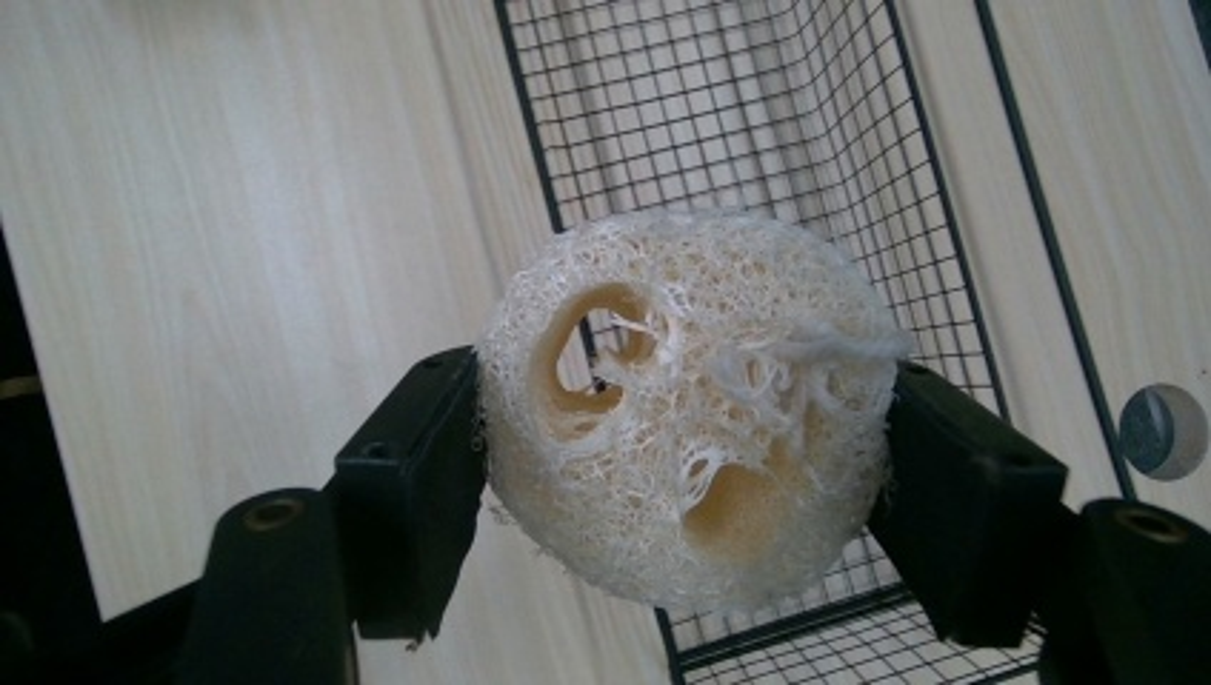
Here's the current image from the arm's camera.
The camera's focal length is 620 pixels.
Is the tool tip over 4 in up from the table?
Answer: Yes
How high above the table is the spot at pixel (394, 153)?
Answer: Around 0.0 in
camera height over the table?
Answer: Around 11.7 in
